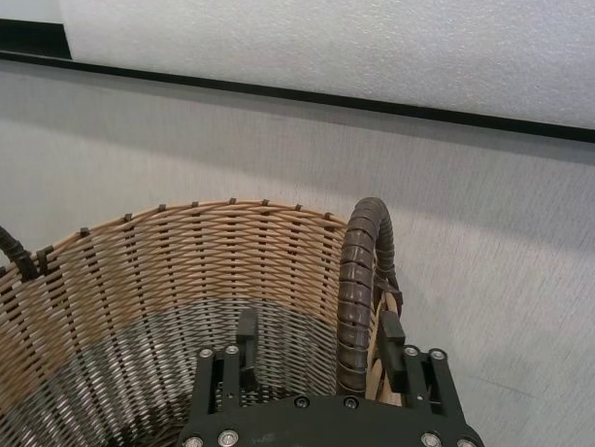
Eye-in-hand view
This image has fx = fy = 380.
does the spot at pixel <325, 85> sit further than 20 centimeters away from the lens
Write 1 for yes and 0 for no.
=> 1
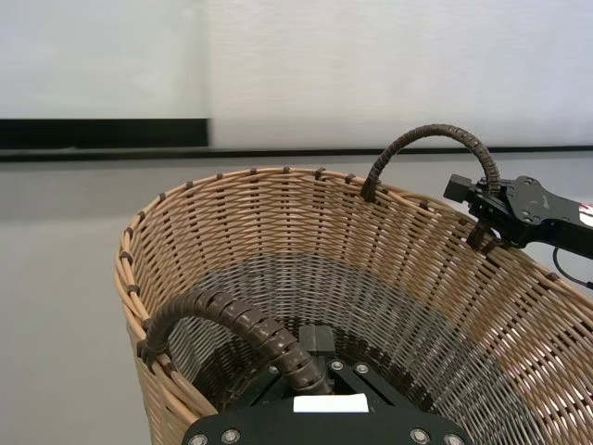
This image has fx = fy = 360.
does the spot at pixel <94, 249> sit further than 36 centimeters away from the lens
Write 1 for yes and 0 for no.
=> 1
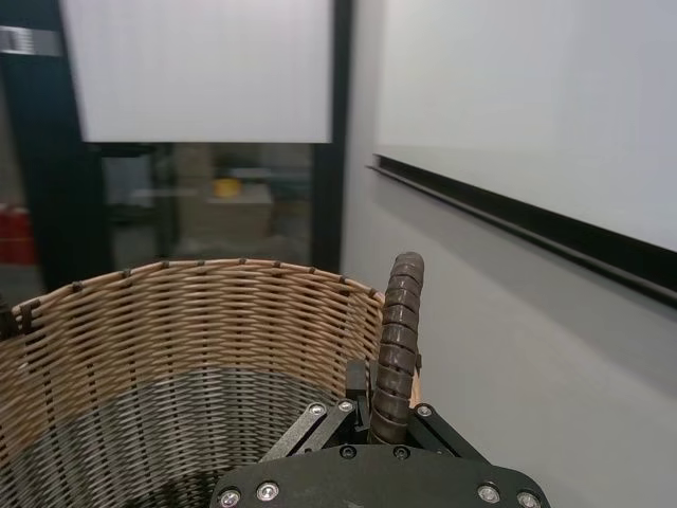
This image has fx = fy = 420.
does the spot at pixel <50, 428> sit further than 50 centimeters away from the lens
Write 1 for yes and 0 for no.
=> 0
